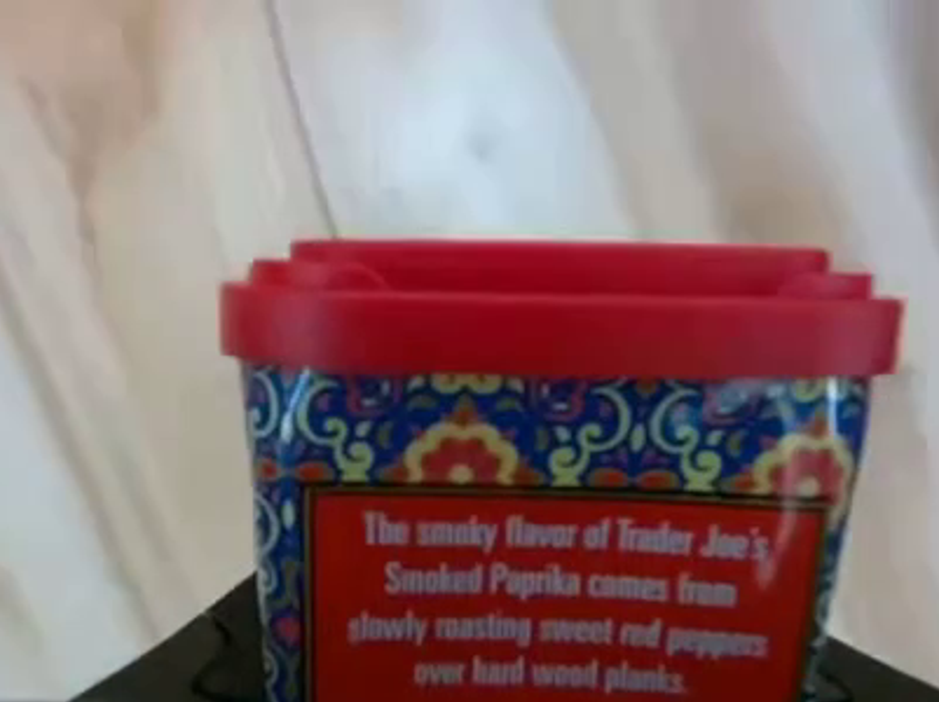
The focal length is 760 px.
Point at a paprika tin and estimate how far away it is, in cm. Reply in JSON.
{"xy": [556, 420], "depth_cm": 4.7}
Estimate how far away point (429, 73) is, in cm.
15.9
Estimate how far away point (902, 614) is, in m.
0.182
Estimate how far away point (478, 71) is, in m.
0.159
